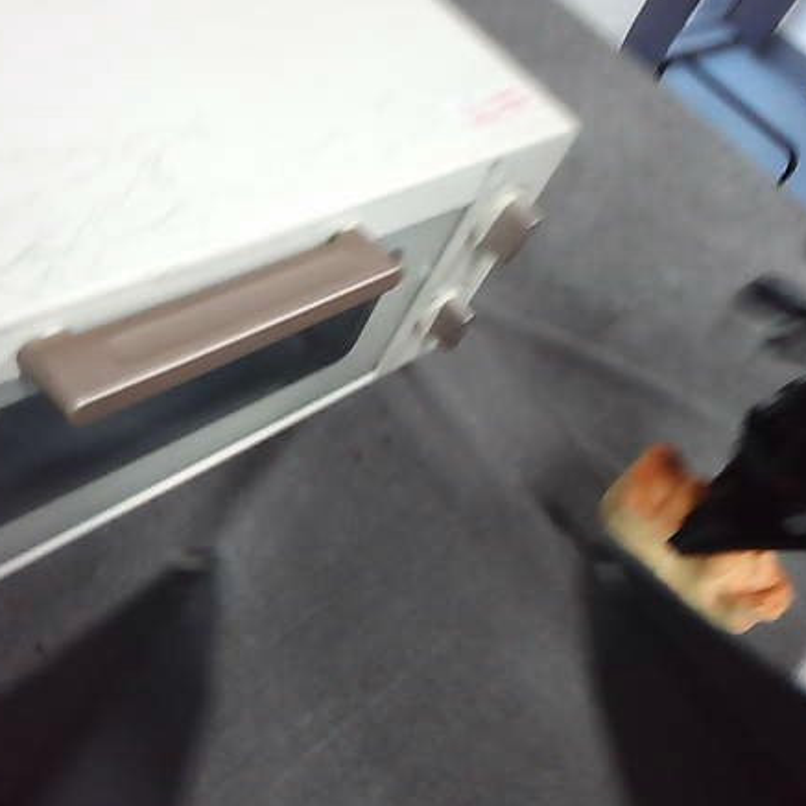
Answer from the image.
(1) Find how much the oven is above or below the end effector axis, per the wrist camera. (in cm)
Solution: 3.7 up
(2) How far forward, along the gripper's axis, is the bread from the tips of the jaws? (in cm) Digits only.
Solution: 28.2
(3) Sideways distance, fingertips to the oven? (in cm)
Solution: 9.1 left
(4) On which side, left or right, of the fingers is the bread?
Solution: right
(5) Relative to my fingertips, how far to the side is the handle? (in cm)
Solution: 6.1 left
